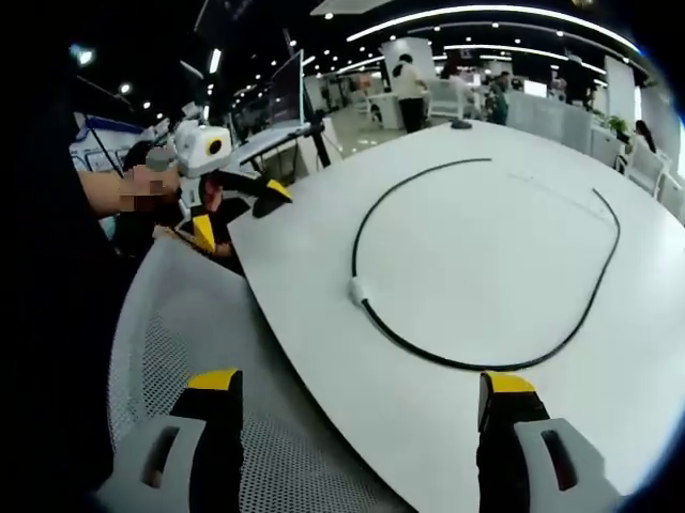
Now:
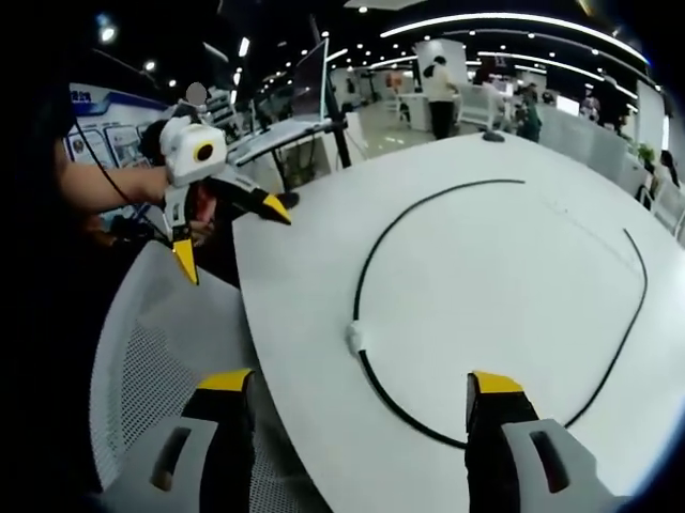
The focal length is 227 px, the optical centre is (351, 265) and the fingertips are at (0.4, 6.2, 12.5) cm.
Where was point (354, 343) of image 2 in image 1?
[356, 295]
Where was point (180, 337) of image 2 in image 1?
[194, 327]
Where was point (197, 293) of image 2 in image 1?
[207, 284]
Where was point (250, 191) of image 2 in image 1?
[255, 178]
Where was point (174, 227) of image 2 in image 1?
[192, 207]
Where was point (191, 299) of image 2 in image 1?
[201, 291]
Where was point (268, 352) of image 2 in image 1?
[279, 319]
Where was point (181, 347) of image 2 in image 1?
[196, 336]
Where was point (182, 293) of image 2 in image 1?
[193, 285]
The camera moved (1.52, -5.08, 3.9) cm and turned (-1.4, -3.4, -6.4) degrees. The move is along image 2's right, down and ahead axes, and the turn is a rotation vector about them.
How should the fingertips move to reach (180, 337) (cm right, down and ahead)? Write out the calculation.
Same point in image 1: (194, 327)
Lens distortion: too large to triangulate
Depth ≈ 19.4 cm
Right of the camera ≈ -19.5 cm
Down from the camera ≈ 8.2 cm
Offset = (right, down, depth) - fingertips = (-19.5, 8.2, 19.4) - (0.4, 6.2, 12.5) = (-19.9, 2.0, 6.9) cm
Between the fingers? no
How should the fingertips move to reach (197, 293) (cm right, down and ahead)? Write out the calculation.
Same point in image 1: (207, 284)
Lens distortion: too large to triangulate
Depth ≈ 25.7 cm
Right of the camera ≈ -21.2 cm
Down from the camera ≈ 3.8 cm
Offset = (right, down, depth) - fingertips = (-21.2, 3.8, 25.7) - (0.4, 6.2, 12.5) = (-21.6, -2.4, 13.2) cm
Between the fingers? no
